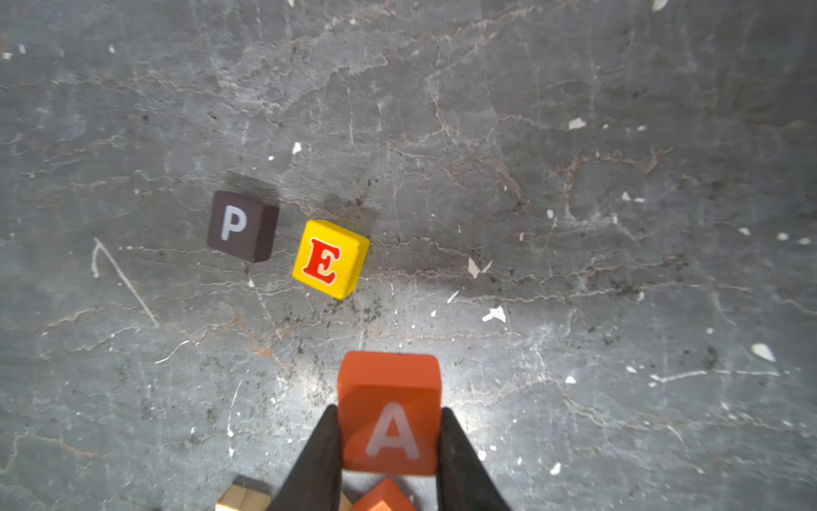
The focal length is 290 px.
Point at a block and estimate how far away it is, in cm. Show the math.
Pixel: (389, 386)
Endpoints: (338, 411), (440, 415)
Span in the image = √((440 − 338)² + (415 − 411)²) = 102 px
Real span ≈ 2.9 cm
Distance = focal length × real span ÷ span in the image = 290 × 2.9 ÷ 102 = 8.2 cm
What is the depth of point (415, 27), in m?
0.136
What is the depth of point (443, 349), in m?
0.150
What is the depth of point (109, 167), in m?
0.179
